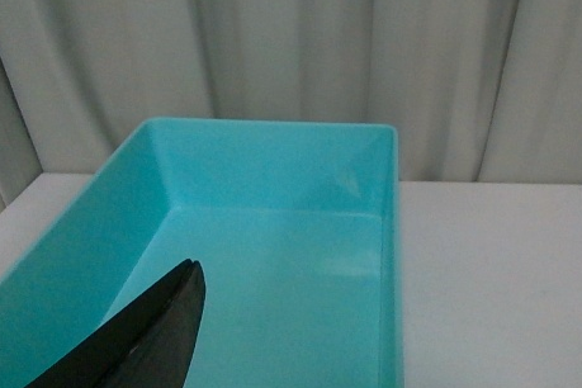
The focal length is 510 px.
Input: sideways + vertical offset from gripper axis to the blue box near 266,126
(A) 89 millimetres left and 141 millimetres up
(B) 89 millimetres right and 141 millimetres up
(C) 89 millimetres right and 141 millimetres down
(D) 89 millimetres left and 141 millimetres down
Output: D
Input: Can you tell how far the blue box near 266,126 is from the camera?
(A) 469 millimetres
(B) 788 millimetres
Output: A
